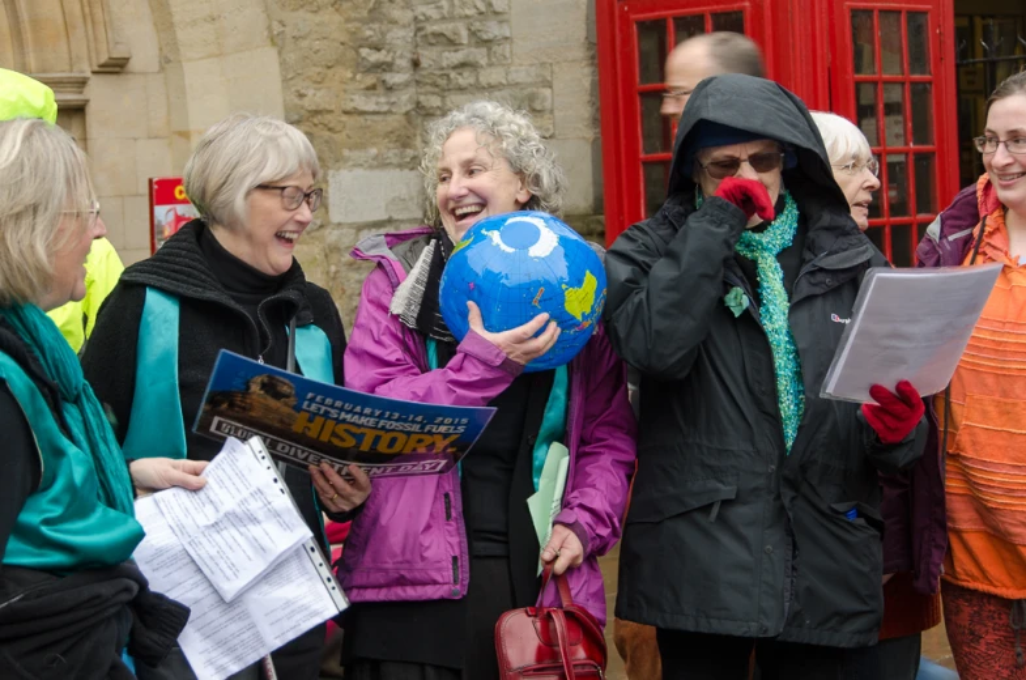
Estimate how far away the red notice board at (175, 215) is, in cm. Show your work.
Edge pixels: (152, 177), (154, 253)
Actual size ≈ 30.5 cm
Size in pixels = sqrt((154 - 152)^2 + (253 - 177)^2) = 76 px
Focal length ≈ 1280 px
Distance from the camera = focal length * actual size / size in pixels = 1280 * 30.5 / 76 = 513.7 cm
